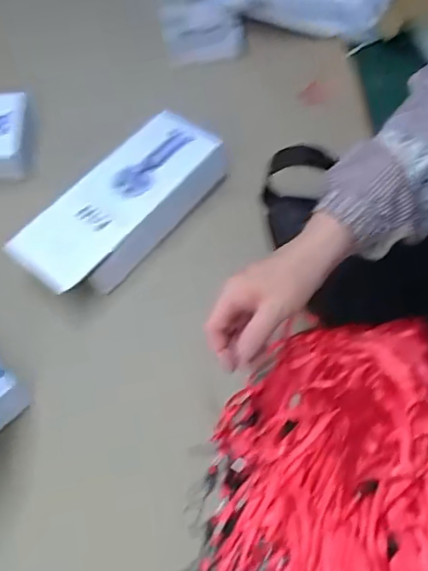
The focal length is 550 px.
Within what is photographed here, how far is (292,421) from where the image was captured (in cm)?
53.2

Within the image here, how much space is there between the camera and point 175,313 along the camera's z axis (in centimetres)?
67.9

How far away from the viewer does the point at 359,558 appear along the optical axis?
17.84 inches

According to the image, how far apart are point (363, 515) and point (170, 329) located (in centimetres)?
31.8

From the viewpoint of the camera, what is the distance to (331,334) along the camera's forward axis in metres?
0.566

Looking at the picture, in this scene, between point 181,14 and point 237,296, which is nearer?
point 237,296

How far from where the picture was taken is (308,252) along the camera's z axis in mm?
439

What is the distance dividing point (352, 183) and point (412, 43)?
50.1 centimetres

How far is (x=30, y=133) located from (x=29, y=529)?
479 millimetres

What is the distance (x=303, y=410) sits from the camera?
531 millimetres

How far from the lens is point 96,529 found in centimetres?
63.6

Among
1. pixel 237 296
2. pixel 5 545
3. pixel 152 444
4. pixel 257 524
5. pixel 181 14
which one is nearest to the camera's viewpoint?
pixel 237 296

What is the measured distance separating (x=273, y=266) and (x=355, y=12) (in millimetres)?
537

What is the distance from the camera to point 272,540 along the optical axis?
47.5cm

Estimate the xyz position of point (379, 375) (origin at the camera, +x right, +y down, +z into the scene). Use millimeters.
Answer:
(166, 91, 537)

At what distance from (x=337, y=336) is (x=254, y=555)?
22.6 centimetres

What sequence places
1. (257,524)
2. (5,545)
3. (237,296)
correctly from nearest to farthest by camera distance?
(237,296)
(257,524)
(5,545)

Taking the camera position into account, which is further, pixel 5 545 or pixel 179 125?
pixel 179 125

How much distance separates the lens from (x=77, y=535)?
2.063 feet

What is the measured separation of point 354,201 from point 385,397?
213mm

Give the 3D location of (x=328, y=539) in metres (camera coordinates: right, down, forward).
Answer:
(0.101, 0.224, 0.466)

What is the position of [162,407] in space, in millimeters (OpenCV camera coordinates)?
(-63, 154, 686)

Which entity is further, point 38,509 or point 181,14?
point 181,14
